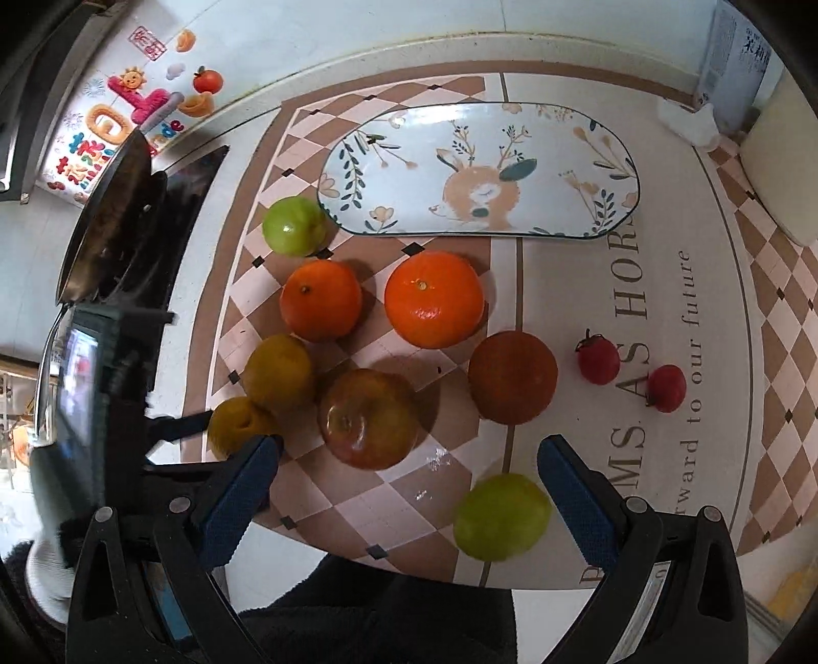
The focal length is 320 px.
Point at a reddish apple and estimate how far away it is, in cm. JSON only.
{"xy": [368, 418], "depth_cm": 16.0}
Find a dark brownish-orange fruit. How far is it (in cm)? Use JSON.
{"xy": [513, 377], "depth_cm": 14.6}
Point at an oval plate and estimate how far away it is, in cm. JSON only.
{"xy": [480, 168], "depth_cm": 21.6}
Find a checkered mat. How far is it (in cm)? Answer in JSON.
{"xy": [358, 489], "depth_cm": 19.6}
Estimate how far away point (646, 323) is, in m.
0.16
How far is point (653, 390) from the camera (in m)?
0.15
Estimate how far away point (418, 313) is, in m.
0.16
